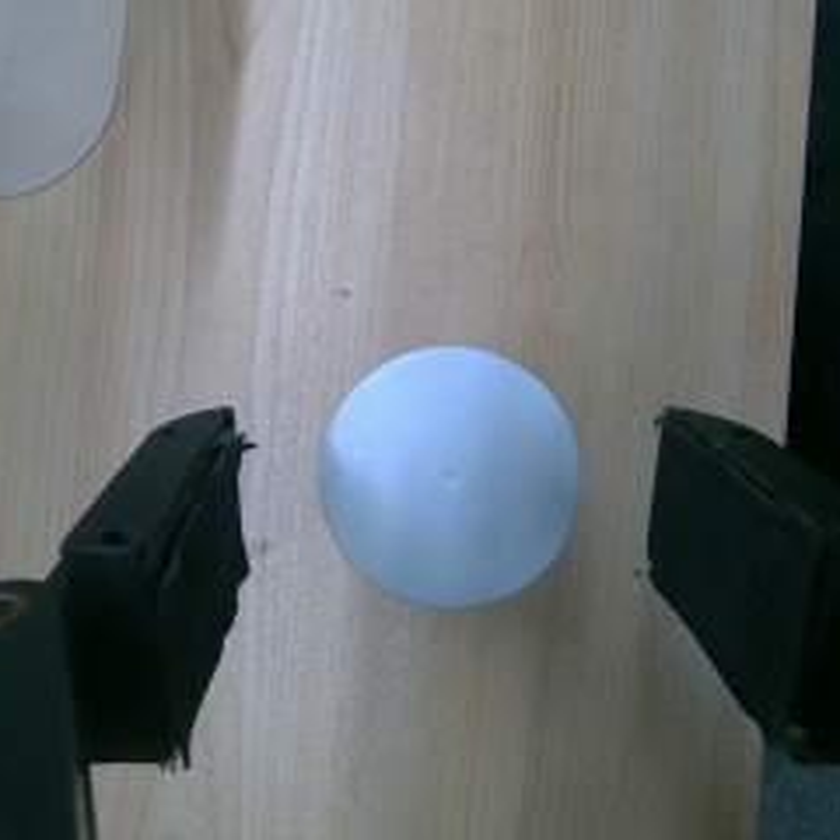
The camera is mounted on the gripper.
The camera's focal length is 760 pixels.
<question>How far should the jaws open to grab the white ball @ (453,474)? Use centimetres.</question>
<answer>3.9 cm</answer>
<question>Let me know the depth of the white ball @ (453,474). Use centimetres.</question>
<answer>11.5 cm</answer>
